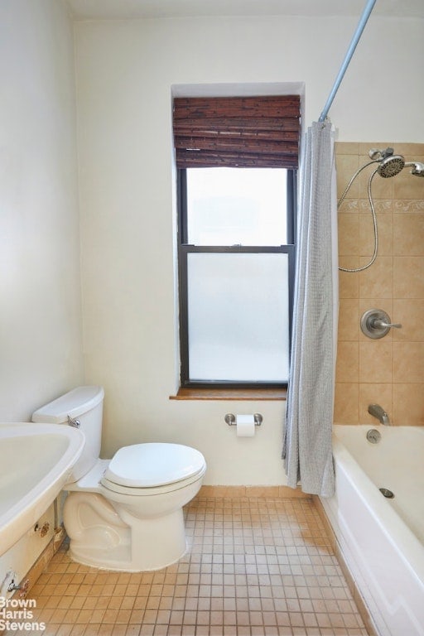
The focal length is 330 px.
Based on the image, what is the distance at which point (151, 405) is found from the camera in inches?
73.8

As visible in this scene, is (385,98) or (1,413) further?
(385,98)

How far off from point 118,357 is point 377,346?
1.46 m

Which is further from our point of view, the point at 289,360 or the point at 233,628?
the point at 289,360

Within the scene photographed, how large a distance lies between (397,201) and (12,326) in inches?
78.1

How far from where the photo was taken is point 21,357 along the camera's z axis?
131cm

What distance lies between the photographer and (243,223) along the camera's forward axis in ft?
6.61

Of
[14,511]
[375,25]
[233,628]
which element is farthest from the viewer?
[375,25]

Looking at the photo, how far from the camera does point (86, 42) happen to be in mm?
1786

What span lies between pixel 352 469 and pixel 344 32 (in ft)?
7.25

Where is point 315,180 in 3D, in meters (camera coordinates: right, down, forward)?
(0.50, -0.66, 1.59)

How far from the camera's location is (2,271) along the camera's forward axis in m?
1.20

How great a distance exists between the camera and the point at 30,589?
131 cm

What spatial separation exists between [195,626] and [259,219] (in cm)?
194

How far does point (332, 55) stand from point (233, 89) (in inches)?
21.7

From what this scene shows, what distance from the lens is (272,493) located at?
1.89 metres

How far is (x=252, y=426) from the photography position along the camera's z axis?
5.81 ft

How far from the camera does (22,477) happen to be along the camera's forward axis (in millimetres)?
895

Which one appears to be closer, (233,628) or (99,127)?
(233,628)

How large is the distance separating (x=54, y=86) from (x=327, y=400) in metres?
2.01

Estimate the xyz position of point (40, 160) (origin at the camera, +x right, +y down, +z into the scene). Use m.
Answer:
(-0.76, -0.70, 1.46)

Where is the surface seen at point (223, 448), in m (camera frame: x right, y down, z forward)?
(0.06, 0.75, 1.88)

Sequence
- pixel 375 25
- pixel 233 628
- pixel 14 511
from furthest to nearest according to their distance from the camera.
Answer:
pixel 375 25
pixel 233 628
pixel 14 511
